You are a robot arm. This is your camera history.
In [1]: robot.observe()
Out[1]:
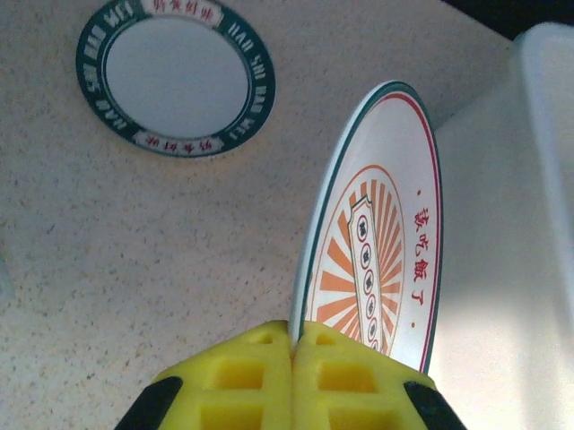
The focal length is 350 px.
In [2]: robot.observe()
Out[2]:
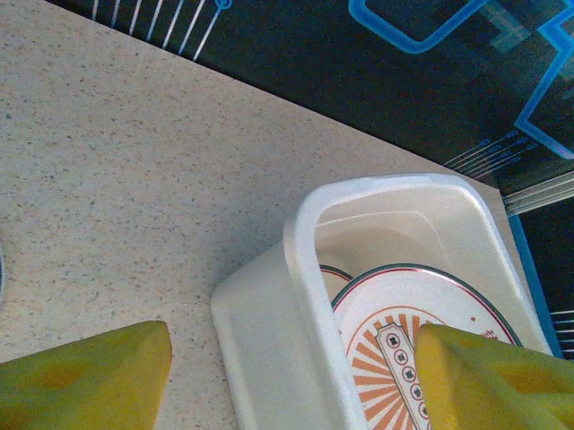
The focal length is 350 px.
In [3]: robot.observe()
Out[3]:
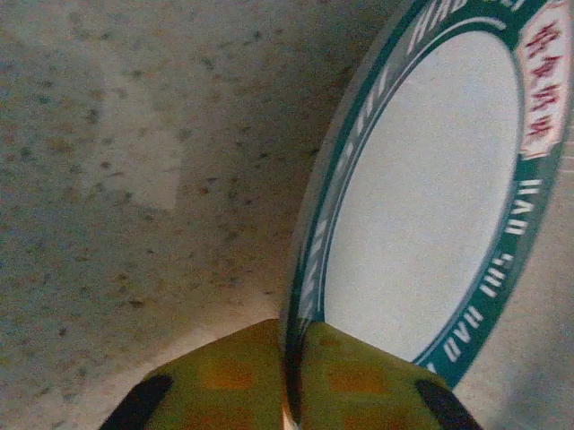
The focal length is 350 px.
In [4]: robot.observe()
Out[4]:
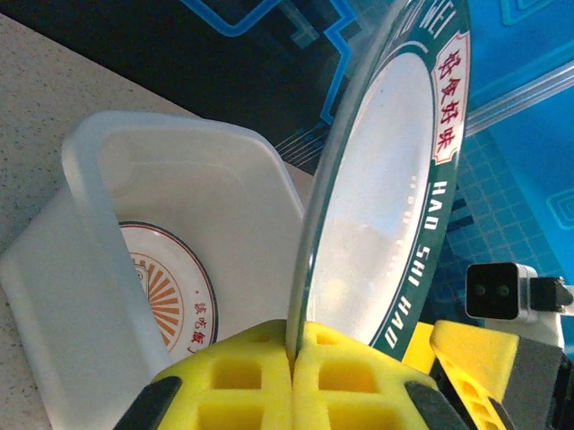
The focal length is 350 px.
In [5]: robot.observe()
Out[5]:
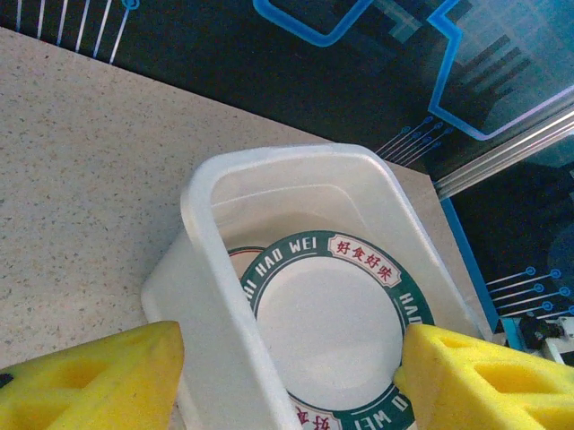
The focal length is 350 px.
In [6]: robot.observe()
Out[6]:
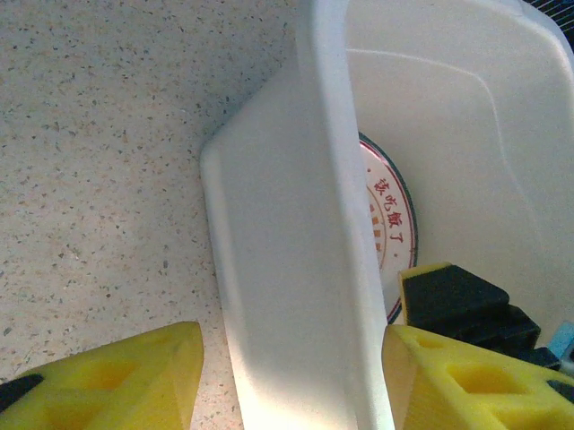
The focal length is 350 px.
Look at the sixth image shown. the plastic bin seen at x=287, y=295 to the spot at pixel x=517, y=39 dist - 20 cm.
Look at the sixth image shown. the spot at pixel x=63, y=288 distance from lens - 21 cm.
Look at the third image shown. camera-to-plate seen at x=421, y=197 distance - 13 cm.
